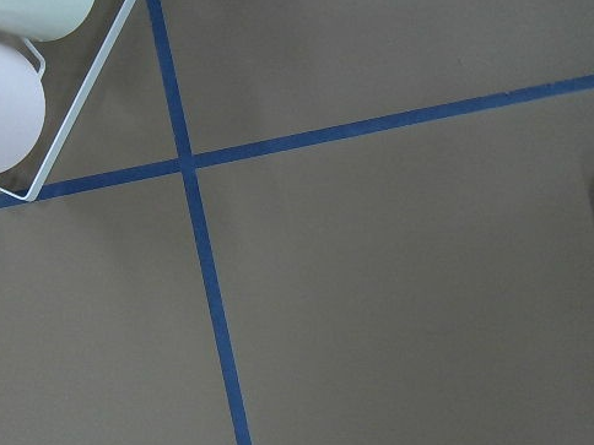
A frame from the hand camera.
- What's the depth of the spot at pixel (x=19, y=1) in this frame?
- 277 millimeters.
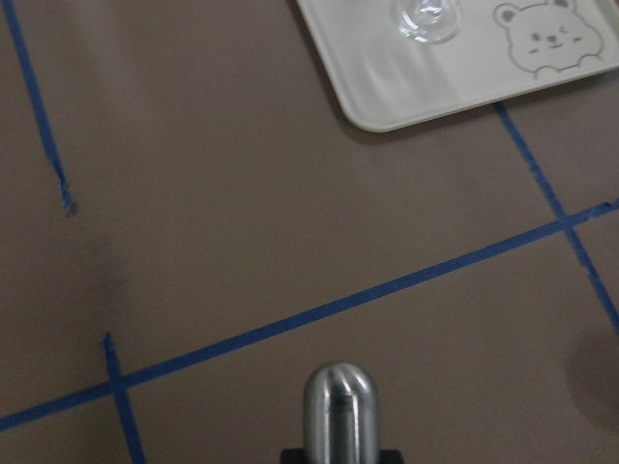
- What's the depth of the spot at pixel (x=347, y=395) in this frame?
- 152 millimeters.
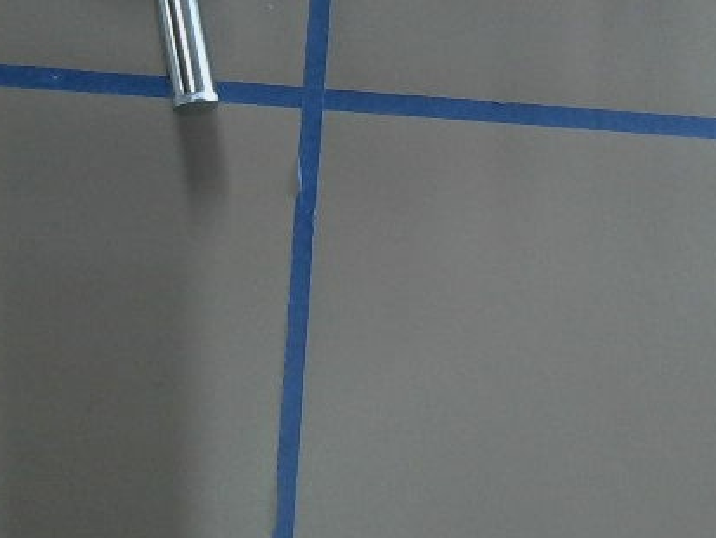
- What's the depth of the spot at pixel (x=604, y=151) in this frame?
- 380 millimeters.
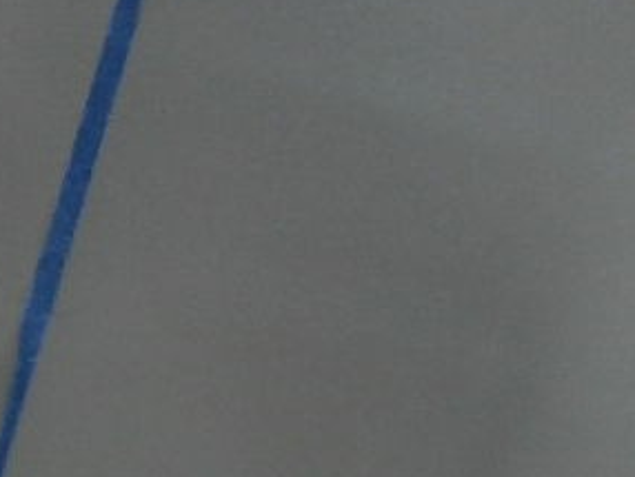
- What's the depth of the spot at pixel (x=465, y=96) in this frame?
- 379 millimeters.
